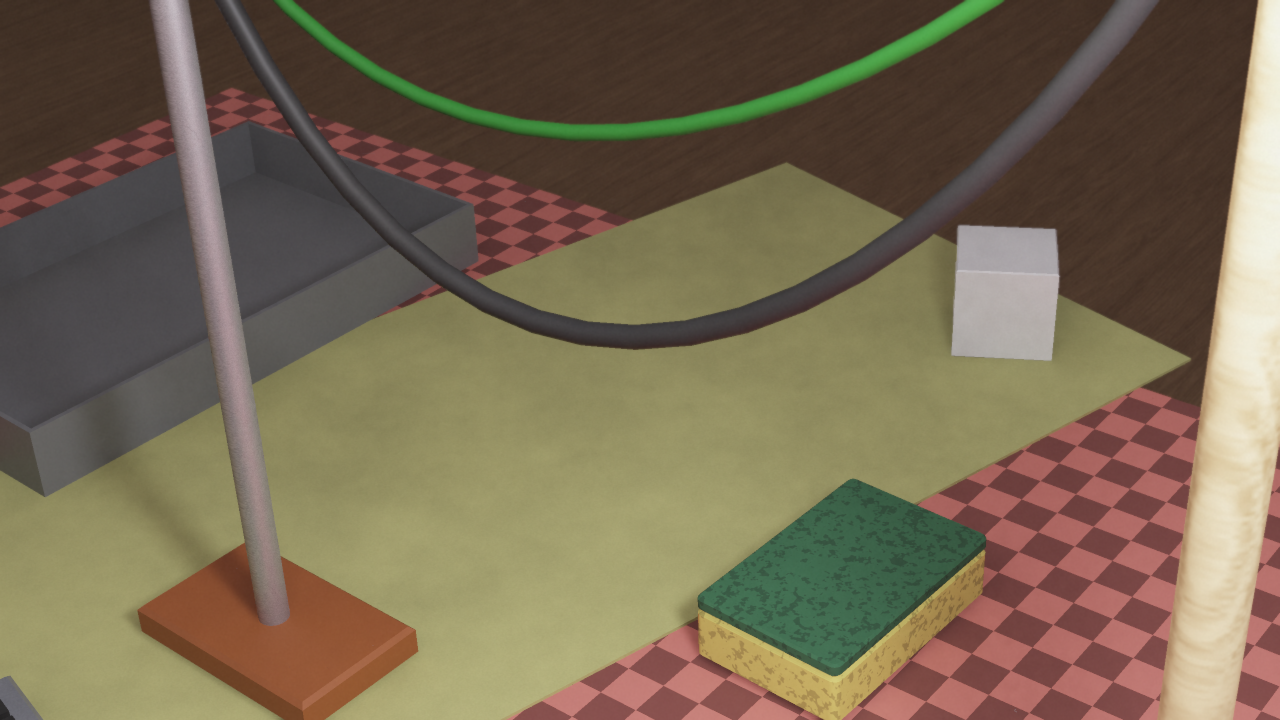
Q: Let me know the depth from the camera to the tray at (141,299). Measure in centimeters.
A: 100.1
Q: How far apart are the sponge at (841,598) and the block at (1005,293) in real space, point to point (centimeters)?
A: 24.2
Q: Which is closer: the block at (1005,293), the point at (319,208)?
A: block at (1005,293)
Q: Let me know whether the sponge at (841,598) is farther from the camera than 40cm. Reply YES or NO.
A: YES.
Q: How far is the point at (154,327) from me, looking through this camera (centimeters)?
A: 97.5
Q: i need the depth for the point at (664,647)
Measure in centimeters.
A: 74.9
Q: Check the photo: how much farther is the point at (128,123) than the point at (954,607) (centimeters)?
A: 216.1
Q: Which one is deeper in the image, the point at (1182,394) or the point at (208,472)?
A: point at (1182,394)
